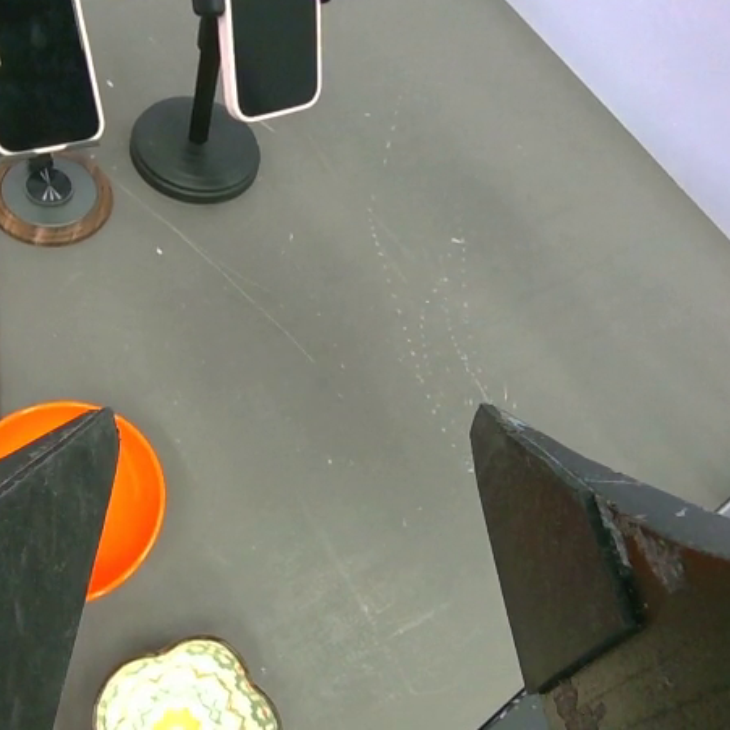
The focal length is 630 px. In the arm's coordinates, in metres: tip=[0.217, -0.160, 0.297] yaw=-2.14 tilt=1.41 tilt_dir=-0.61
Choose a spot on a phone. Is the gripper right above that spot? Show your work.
Phone: at (18, 10)
Where the gripper would land: (183, 603)
Error right in the picture ≈ -0.143 m
Error up in the picture ≈ 0.313 m
Picture right, in the arm's axes = (cos(yaw), sin(yaw)) = (cos(-2.14), sin(-2.14)) = (-0.539, -0.842)
Picture up, in the arm's axes = (-sin(yaw), cos(yaw)) = (0.842, -0.539)
Move = error right * picture right + error up * picture up = -0.143 * (-0.539, -0.842) + 0.313 * (0.842, -0.539) = (0.341, -0.048) m
Target = tip + move = (0.217, -0.160) + (0.341, -0.048) = (0.558, -0.208) m
Distance to move = sqrt(0.341^2 + (-0.048)^2) = 0.344 m
Lined up (within 0.02 m)? 0.344 >= 0.02, so no
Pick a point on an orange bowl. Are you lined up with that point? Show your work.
Orange bowl: at (135, 518)
Where the gripper would land: (183, 603)
Error right in the picture ≈ -0.035 m
Error up in the picture ≈ 0.039 m
Picture right, in the arm's axes = (cos(yaw), sin(yaw)) = (cos(-2.14), sin(-2.14)) = (-0.539, -0.842)
Picture up, in the arm's axes = (-sin(yaw), cos(yaw)) = (0.842, -0.539)
Move = error right * picture right + error up * picture up = -0.035 * (-0.539, -0.842) + 0.039 * (0.842, -0.539) = (0.052, 0.008) m
Target = tip + move = (0.217, -0.160) + (0.052, 0.008) = (0.269, -0.152) m
Distance to move = sqrt(0.052^2 + 0.008^2) = 0.053 m
Lined up (within 0.02 m)? 0.053 >= 0.02, so no
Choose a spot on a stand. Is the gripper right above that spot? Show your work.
Stand: at (50, 199)
Where the gripper would land: (183, 603)
Error right in the picture ≈ -0.129 m
Error up in the picture ≈ 0.282 m
Picture right, in the arm's axes = (cos(yaw), sin(yaw)) = (cos(-2.14), sin(-2.14)) = (-0.539, -0.842)
Picture up, in the arm's axes = (-sin(yaw), cos(yaw)) = (0.842, -0.539)
Move = error right * picture right + error up * picture up = -0.129 * (-0.539, -0.842) + 0.282 * (0.842, -0.539) = (0.307, -0.043) m
Target = tip + move = (0.217, -0.160) + (0.307, -0.043) = (0.524, -0.203) m
Distance to move = sqrt(0.307^2 + (-0.043)^2) = 0.310 m
Lined up (within 0.02 m)? 0.310 >= 0.02, so no
